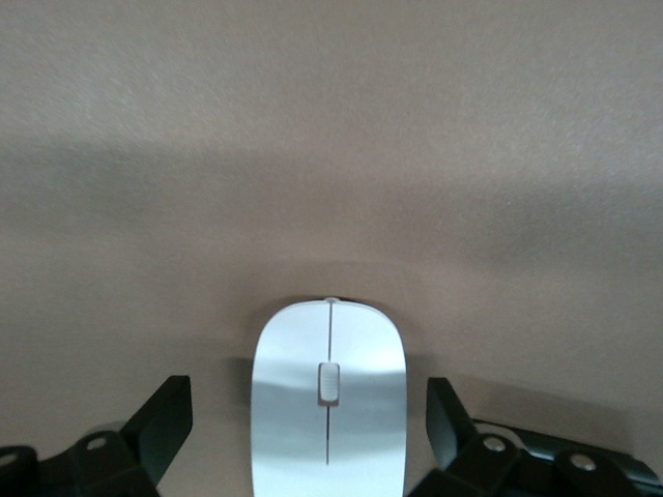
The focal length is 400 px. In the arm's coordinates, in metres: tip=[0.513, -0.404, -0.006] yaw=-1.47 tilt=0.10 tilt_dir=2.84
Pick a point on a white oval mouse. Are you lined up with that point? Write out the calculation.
White oval mouse: at (327, 383)
Where the gripper would land: (309, 404)
Error right in the picture ≈ 0.009 m
Error up in the picture ≈ 0.019 m
Picture right, in the arm's axes = (cos(yaw), sin(yaw)) = (cos(-1.47), sin(-1.47)) = (0.101, -0.995)
Picture up, in the arm's axes = (-sin(yaw), cos(yaw)) = (0.995, 0.101)
Move = error right × picture right + error up × picture up = 0.009 × (0.101, -0.995) + 0.019 × (0.995, 0.101) = (0.020, -0.007) m
New position = tip + move = (0.513, -0.404) + (0.020, -0.007) = (0.533, -0.411) m
Distance to move = √(0.020² + (-0.007)²) = 0.021 m
Lined up (within 0.02 m)? 0.021 ≥ 0.02, so no
